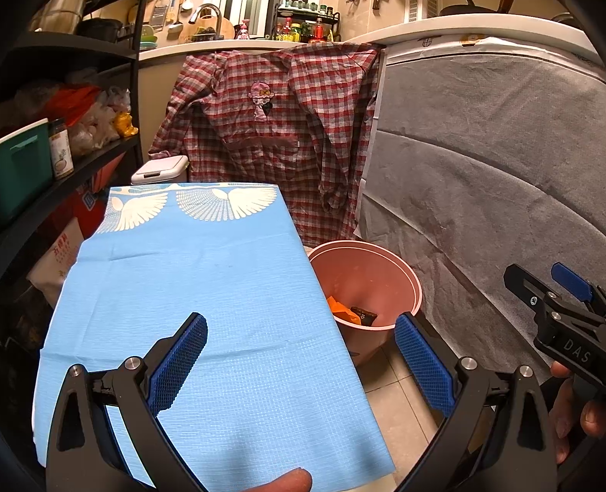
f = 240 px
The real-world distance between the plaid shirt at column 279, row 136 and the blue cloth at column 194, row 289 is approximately 64 centimetres.
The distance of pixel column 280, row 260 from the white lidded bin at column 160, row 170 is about 61 centimetres.
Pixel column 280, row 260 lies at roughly 39 centimetres from the camera.
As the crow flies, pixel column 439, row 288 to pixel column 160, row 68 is 117 centimetres.
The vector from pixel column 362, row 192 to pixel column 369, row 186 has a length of 5 centimetres.
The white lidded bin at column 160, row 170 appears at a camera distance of 68 centimetres.
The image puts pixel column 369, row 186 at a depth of 63 centimetres.
